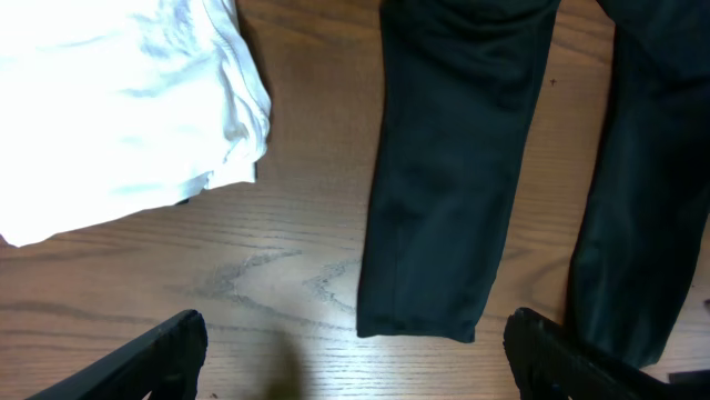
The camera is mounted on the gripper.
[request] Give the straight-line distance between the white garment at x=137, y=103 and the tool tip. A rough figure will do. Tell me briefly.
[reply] My estimate: 22 cm.
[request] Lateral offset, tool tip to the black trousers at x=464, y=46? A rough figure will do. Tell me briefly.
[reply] Should be 9 cm to the right.
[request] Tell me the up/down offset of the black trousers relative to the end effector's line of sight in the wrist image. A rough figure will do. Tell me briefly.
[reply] Nudge it 5 cm up.
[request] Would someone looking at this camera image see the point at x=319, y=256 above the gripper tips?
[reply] Yes.
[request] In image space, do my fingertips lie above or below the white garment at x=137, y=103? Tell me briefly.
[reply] In the picture, the fingertips are below the white garment at x=137, y=103.
